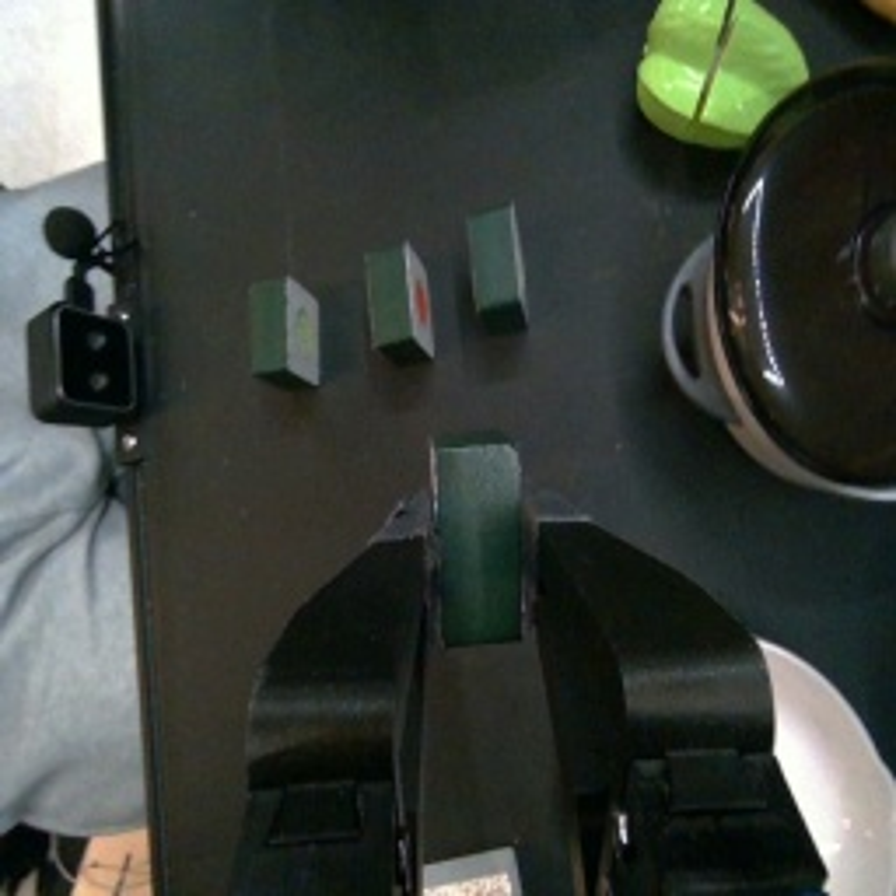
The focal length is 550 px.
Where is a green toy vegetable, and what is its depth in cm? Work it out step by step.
Location: (698, 75)
Opposite edges: (638, 73), (806, 73)
Apparent size = 806 − 638 = 168 px
Actual size ≈ 7.6 cm
Distance from the camera = focal length × actual size / apparent size = 550 × 7.6 / 168 = 24.9 cm
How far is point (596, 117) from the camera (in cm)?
29.4
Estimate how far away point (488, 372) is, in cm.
29.1
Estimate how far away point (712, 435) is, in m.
0.263
